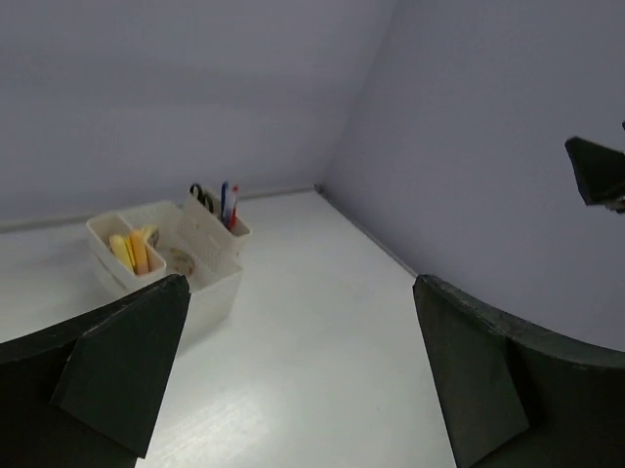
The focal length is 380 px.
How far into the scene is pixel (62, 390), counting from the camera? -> 7.9cm
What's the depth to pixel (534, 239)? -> 78.5cm
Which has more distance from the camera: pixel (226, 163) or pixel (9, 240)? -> Pixel (226, 163)
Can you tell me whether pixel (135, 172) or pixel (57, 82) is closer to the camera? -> Pixel (57, 82)
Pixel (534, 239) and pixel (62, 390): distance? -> 87.0cm
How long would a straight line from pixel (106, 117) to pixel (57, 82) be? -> 8.8cm
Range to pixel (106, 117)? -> 63.3cm
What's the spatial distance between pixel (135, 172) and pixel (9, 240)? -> 23.4cm
